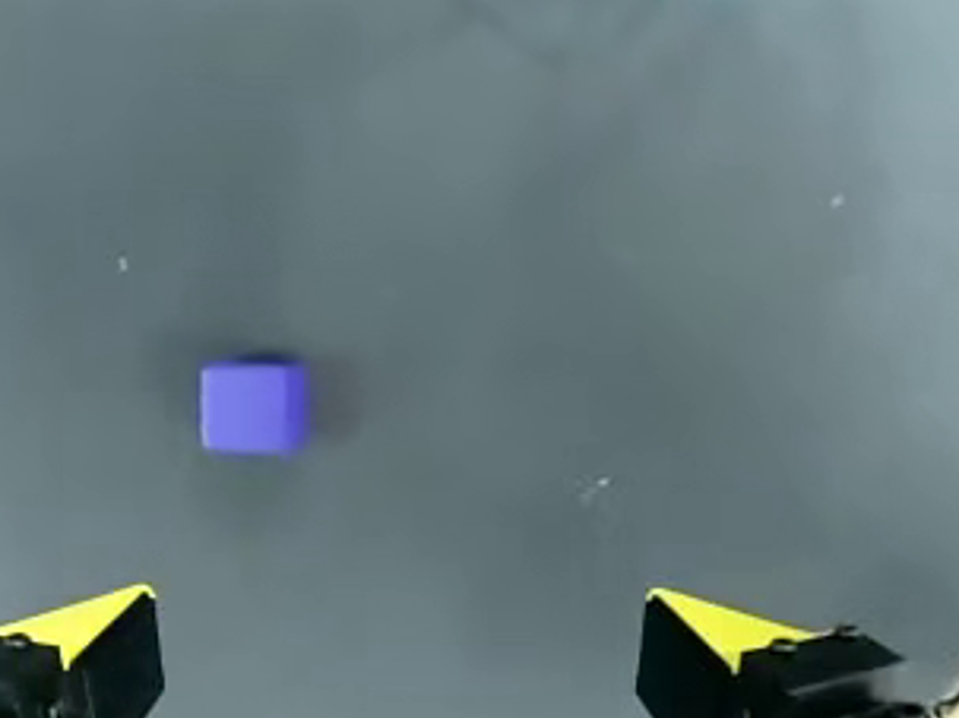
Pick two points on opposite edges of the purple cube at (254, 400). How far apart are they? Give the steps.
Physical span ~ 3.1 cm
Endpoints: (254, 362), (254, 453)
Apparent span = 453 - 362 = 91 px
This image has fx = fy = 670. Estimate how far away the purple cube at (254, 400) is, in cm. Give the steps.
Distance = focal length * physical span / apparent span = 670 * 3.1 / 91 = 22.8 cm
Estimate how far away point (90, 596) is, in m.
0.252
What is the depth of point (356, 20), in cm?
24.2
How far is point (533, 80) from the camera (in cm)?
23.7
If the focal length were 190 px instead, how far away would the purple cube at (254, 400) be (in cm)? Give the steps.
Distance = focal length * physical span / apparent span = 190 * 3.1 / 91 = 6.5 cm
